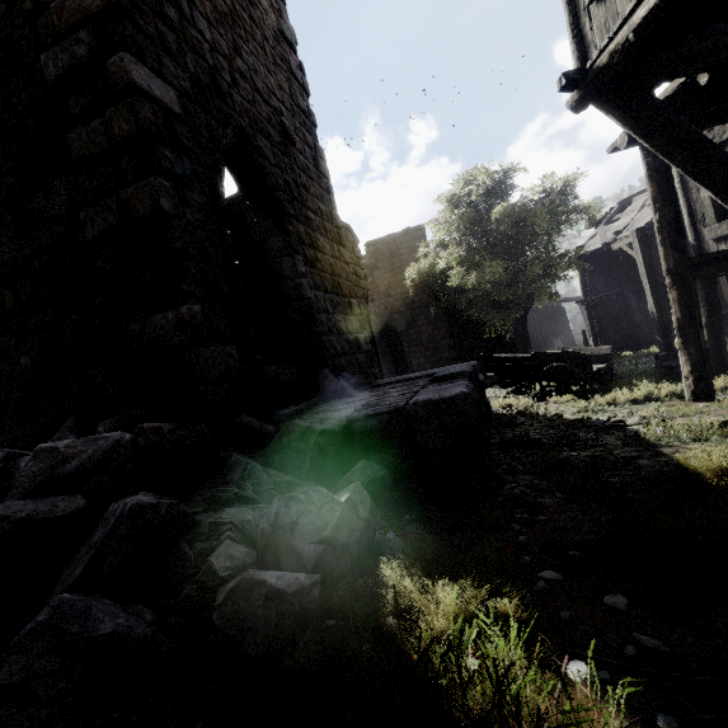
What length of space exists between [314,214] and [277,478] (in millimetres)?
6175

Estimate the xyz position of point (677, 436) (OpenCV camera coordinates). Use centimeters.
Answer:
(396, 91, 527)

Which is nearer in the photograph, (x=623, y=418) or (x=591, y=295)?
(x=623, y=418)

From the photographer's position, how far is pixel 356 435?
13.0ft

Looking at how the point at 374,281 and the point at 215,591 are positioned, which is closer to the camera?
the point at 215,591

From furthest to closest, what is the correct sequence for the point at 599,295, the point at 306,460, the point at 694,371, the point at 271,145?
the point at 599,295 > the point at 694,371 > the point at 271,145 > the point at 306,460

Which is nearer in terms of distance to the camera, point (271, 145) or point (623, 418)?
point (271, 145)

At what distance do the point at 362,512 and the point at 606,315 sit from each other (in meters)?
27.3

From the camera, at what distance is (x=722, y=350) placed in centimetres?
1032

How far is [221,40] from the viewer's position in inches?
230

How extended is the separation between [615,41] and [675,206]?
4.20m

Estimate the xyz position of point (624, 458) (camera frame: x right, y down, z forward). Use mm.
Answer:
(2830, 1020, 4528)

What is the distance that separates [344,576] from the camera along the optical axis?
227 cm

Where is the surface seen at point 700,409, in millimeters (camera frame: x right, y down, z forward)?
(5594, 754, 6931)

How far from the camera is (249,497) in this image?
3.00 m

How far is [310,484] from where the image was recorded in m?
3.28

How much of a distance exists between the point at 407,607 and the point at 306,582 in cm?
48

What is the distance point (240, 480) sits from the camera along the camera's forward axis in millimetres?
3254

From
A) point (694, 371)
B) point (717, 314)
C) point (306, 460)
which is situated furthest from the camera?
point (717, 314)

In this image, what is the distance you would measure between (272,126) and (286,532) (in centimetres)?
703

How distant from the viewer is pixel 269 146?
6666 mm

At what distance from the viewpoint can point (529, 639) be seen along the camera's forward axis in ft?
5.72

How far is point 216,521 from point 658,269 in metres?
26.7
